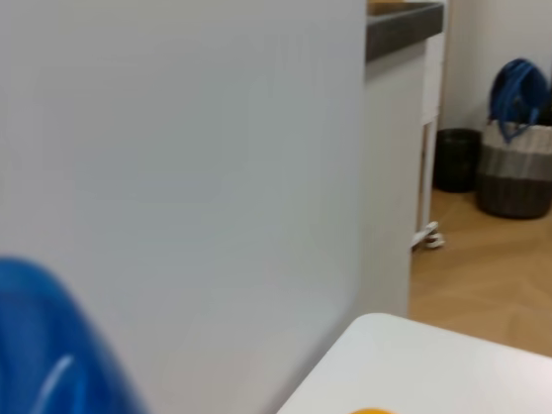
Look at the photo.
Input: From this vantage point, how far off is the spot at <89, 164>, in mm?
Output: The spot at <89, 164> lies at roughly 249 mm from the camera.
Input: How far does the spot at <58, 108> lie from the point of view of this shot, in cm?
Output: The depth of the spot at <58, 108> is 23.3 cm.
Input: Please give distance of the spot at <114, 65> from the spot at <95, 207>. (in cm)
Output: A straight line from the spot at <114, 65> to the spot at <95, 207> would be 6.0 cm long.
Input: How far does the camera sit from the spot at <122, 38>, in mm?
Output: The spot at <122, 38> appears at a camera distance of 254 mm.
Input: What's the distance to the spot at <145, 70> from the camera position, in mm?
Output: Looking through the camera, the spot at <145, 70> is about 267 mm away.
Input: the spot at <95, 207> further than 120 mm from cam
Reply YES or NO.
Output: YES
